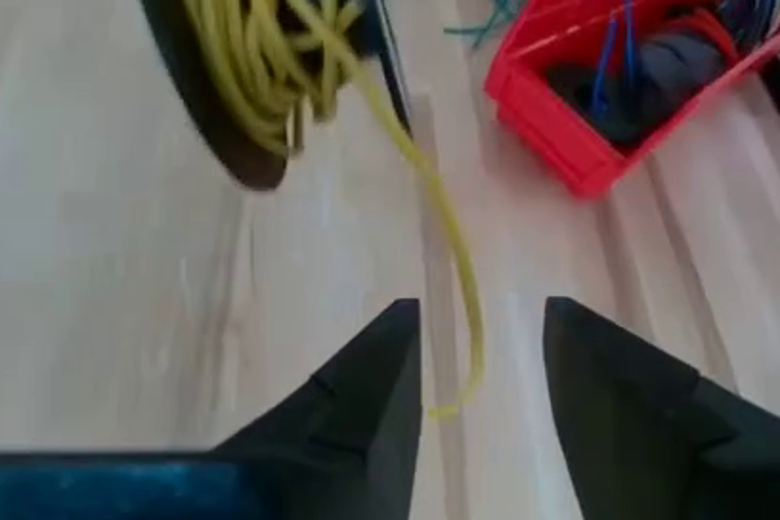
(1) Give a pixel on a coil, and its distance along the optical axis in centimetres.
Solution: (266, 18), 10.7 cm
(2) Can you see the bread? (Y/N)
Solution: N
